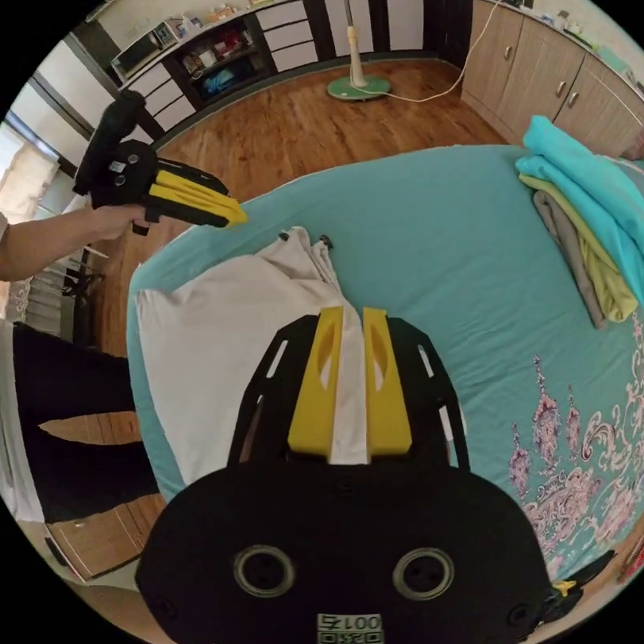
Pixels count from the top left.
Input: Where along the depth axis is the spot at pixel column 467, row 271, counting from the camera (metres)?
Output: 0.236
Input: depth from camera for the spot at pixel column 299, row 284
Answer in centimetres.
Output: 25.6
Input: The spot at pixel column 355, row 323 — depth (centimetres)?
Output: 24.5
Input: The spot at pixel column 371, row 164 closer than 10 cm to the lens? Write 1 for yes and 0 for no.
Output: 0
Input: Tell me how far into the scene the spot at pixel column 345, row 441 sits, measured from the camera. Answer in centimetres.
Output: 22.4
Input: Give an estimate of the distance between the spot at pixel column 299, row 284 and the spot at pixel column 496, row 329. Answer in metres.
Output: 0.244
